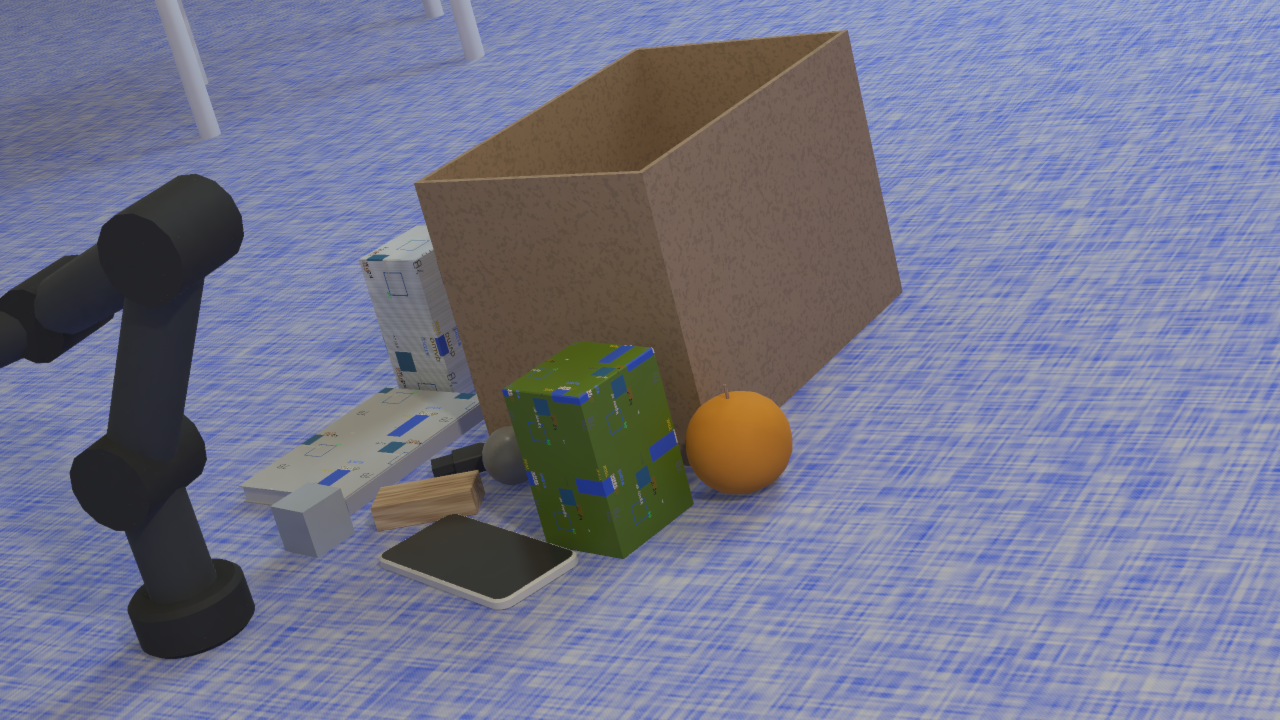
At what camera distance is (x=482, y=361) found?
1505mm

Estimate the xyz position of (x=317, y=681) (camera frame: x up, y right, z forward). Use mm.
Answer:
(-201, -202, 1280)

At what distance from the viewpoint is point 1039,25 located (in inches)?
90.03

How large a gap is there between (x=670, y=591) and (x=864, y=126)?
0.479 m

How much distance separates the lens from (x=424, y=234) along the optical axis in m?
1.672

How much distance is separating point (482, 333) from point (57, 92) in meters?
2.123

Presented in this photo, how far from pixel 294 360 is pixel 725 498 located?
2.003 ft

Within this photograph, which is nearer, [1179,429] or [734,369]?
[1179,429]

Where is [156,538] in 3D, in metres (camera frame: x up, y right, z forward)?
(-0.117, -0.316, 1.337)

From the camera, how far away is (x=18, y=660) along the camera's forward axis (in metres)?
1.414

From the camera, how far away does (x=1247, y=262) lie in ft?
5.023

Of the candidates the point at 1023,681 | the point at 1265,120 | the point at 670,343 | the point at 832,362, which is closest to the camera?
the point at 1023,681

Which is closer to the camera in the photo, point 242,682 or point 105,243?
point 105,243

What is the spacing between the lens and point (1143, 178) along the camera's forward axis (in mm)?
1752

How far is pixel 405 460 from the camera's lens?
154.6cm

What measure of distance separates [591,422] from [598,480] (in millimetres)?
40

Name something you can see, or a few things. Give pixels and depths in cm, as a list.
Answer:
- plug (459, 461): 151.2 cm
- phone (479, 561): 136.2 cm

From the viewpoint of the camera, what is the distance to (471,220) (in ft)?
4.751
